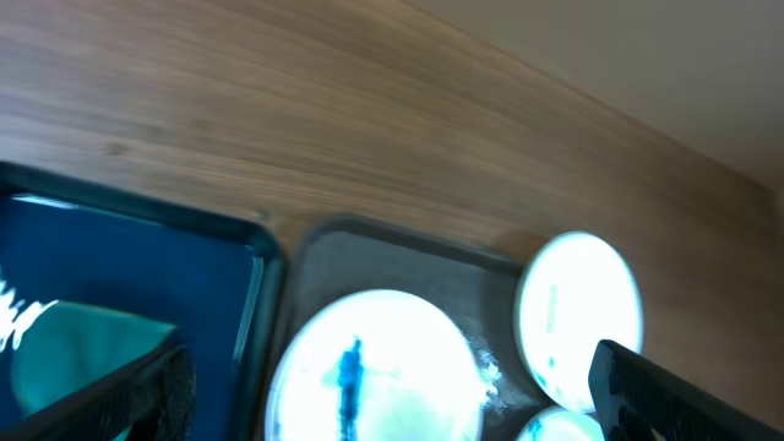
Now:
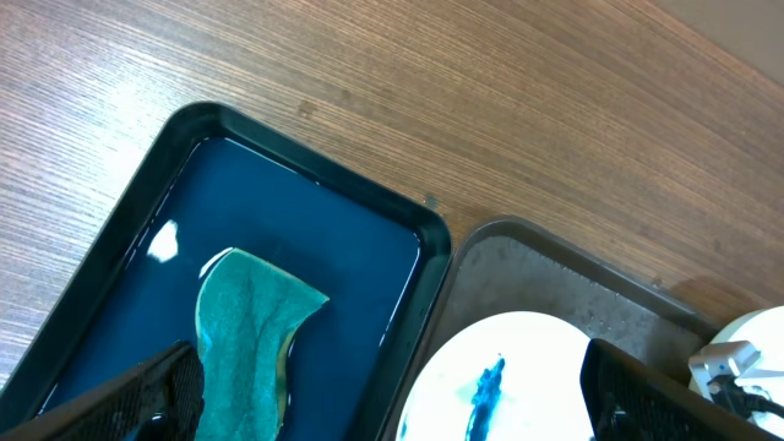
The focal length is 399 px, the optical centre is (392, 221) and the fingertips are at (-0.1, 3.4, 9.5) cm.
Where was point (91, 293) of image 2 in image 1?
out of view
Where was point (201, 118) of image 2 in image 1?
out of view
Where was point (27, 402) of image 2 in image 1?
out of view
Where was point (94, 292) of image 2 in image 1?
out of view
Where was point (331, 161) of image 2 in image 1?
[145, 197]
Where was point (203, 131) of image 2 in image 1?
out of view
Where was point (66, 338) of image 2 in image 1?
out of view
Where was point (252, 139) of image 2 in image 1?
[51, 190]
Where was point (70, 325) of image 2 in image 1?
out of view
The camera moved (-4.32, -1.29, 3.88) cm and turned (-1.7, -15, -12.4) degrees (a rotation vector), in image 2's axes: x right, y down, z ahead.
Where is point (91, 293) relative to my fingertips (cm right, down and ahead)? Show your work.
Match in image 1: out of view, so can't triangulate
Estimated depth ≈ 21.9 cm
Right of the camera ≈ -16.8 cm
Down from the camera ≈ 4.0 cm
Offset = (right, down, depth) − fingertips = (-16.8, 4.0, 21.9) − (-0.1, 3.4, 9.5) = (-16.7, 0.6, 12.4) cm
Is that point where the fingertips would close? no
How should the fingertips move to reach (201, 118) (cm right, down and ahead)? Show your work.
Match in image 1: out of view, so can't triangulate
Estimated depth ≈ 23.8 cm
Right of the camera = (x − centre x) × depth ÷ focal length = (201 − 392) × 23.8 ÷ 399 = -11.4 cm
Down from the camera = (y − centre y) × depth ÷ focal length = (118 − 221) × 23.8 ÷ 399 = -6.1 cm
Offset = (right, down, depth) − fingertips = (-11.4, -6.1, 23.8) − (-0.1, 3.4, 9.5) = (-11.3, -9.5, 14.3) cm
Is that point where the fingertips would close? no
